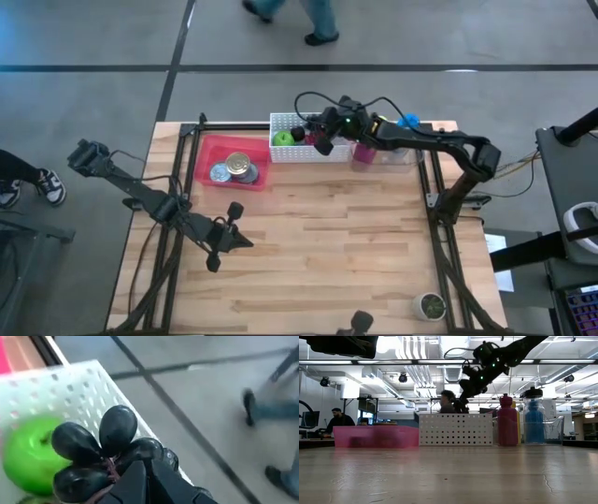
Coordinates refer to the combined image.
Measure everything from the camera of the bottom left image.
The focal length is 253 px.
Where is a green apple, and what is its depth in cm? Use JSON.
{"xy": [32, 461], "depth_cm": 24.0}
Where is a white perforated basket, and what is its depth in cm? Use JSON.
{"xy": [21, 391], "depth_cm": 24.2}
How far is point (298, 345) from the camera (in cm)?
234.7
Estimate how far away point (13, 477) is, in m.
0.245
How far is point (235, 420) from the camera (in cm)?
194.4
